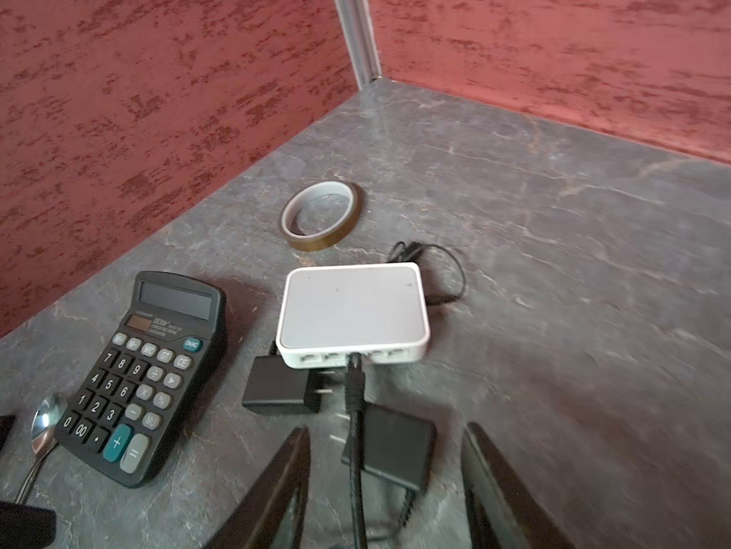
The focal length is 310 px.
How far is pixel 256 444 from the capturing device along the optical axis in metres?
0.232

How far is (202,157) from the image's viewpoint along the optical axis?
490 mm

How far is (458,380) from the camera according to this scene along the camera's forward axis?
0.214m

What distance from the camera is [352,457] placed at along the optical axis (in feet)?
0.601

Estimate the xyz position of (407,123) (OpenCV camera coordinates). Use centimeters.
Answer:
(5.9, -19.6, 42.0)

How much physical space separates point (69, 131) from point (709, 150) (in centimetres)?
69.5

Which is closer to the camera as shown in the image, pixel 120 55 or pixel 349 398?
pixel 349 398

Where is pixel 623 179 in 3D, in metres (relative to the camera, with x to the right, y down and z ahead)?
(0.235, -0.081, 0.265)

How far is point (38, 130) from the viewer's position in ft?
1.230

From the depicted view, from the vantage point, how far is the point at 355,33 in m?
0.518

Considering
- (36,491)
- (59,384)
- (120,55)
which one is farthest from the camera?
(120,55)

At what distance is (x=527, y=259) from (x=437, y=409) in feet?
0.448

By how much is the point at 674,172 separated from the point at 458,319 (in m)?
0.229

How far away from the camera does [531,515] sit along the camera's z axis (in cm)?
6.1

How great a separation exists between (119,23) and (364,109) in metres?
0.309

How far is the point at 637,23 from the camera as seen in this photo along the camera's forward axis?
25.3 centimetres

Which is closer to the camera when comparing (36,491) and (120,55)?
(36,491)

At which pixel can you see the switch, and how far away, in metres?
(352, 314), 0.224 metres
